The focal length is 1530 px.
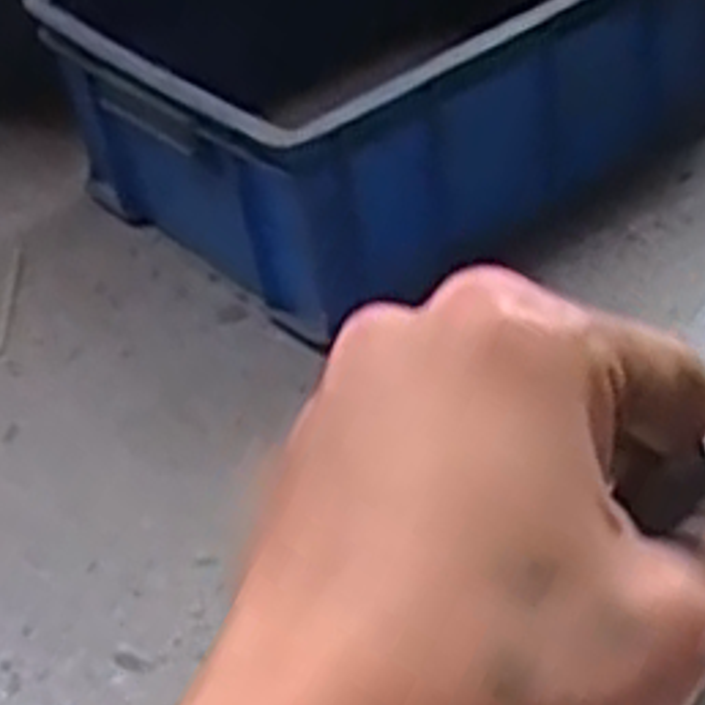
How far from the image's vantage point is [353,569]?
0.747 ft

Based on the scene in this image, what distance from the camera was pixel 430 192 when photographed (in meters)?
0.920

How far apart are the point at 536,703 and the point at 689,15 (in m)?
0.874

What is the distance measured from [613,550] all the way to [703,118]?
87.7cm

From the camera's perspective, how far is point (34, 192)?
45.24 inches

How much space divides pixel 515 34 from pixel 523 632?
2.470 ft

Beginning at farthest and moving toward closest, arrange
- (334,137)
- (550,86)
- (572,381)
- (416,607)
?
(550,86) > (334,137) > (572,381) > (416,607)

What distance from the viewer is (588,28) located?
96.4cm

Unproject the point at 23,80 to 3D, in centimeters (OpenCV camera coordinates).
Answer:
(-25.7, -21.1, 124.5)

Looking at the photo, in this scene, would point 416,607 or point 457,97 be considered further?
point 457,97

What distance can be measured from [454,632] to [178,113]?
0.737 metres

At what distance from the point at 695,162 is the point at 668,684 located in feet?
2.833

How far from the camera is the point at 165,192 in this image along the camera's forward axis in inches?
39.55

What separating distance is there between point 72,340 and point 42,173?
22.0 cm

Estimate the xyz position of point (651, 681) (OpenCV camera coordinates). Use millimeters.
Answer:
(46, 50, 228)

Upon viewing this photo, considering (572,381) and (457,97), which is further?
(457,97)

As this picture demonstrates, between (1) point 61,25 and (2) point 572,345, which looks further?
(1) point 61,25

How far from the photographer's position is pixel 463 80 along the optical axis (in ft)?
2.972

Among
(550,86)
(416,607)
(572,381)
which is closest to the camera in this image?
(416,607)

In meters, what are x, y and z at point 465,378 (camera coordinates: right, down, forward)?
(0.018, 0.004, 0.237)

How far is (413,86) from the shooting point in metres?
0.888

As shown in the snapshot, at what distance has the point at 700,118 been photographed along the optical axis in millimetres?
1062

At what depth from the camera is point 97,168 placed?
1100 mm
